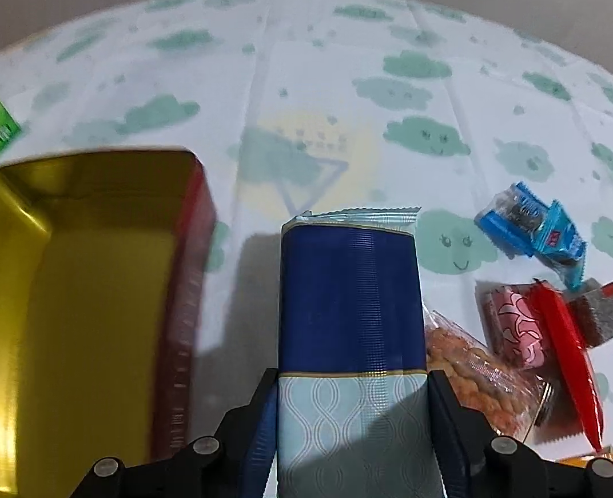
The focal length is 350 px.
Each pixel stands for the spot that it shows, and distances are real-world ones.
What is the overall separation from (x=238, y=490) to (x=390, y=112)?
0.264 metres

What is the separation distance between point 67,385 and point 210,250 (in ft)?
0.393

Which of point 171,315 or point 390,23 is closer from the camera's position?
point 171,315

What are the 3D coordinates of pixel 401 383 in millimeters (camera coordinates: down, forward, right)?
(42, 102, 29)

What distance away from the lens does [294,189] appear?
21.9 cm

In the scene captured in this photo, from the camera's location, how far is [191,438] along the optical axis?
0.153 m

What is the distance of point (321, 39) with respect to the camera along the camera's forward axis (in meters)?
0.302

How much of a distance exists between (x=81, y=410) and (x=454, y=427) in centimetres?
19.0

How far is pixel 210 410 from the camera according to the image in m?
0.160

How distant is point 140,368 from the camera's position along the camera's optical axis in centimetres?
16.7

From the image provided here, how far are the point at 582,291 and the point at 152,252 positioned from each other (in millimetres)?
292

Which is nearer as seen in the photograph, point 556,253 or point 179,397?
point 179,397

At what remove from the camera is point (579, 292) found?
0.644ft

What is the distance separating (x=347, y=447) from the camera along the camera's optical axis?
0.304 ft

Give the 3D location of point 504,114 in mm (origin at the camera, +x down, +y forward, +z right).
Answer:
(-131, 273, 177)

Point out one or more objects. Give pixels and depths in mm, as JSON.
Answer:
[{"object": "open gold-lined tin box", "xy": [60, 312], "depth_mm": 178}, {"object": "pink packet", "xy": [515, 329], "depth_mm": 161}]

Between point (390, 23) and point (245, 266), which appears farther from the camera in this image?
point (390, 23)

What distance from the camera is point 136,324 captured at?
0.583 ft
